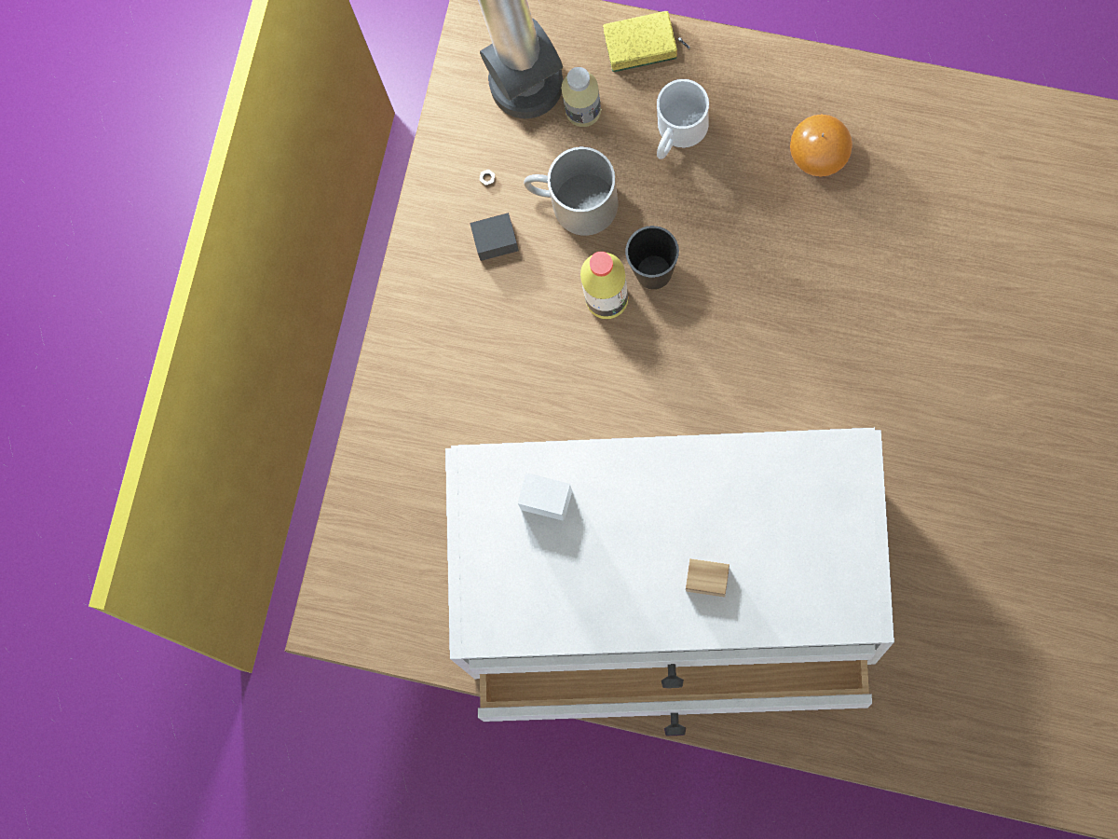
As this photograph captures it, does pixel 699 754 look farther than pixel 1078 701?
Yes

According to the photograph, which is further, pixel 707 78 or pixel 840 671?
pixel 707 78

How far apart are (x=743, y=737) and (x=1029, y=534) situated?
46.7cm

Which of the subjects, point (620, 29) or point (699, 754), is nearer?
point (620, 29)

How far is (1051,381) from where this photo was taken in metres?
2.95

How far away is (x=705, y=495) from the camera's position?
265.7 centimetres

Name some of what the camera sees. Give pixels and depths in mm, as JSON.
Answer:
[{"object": "mug", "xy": [681, 115], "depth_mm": 3055}, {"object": "bottle", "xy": [581, 97], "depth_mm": 2965}]

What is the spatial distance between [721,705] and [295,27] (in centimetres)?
113.7

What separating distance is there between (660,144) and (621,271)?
215mm

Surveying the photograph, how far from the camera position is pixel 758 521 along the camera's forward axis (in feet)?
8.68

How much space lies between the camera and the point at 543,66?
9.715 feet

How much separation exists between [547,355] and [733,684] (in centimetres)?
53.1

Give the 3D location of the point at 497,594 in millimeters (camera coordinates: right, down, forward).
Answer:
(-74, 211, 2649)

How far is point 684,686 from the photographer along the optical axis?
9.163 ft

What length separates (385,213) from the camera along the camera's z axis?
383.6 cm

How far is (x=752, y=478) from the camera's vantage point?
2.66 meters

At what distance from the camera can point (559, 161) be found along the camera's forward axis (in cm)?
295.2

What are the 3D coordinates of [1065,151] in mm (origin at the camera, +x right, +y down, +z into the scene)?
(695, -368, 3013)
